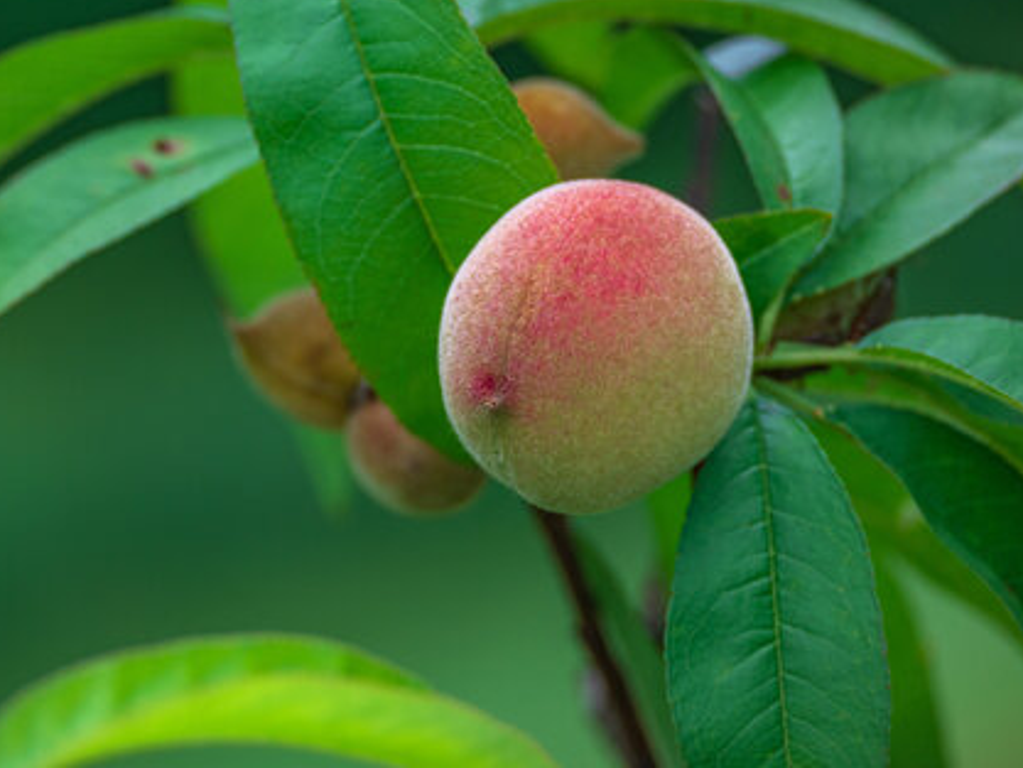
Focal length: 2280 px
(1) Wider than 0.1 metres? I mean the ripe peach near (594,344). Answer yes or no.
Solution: No
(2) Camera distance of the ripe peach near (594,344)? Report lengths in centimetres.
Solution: 32.4
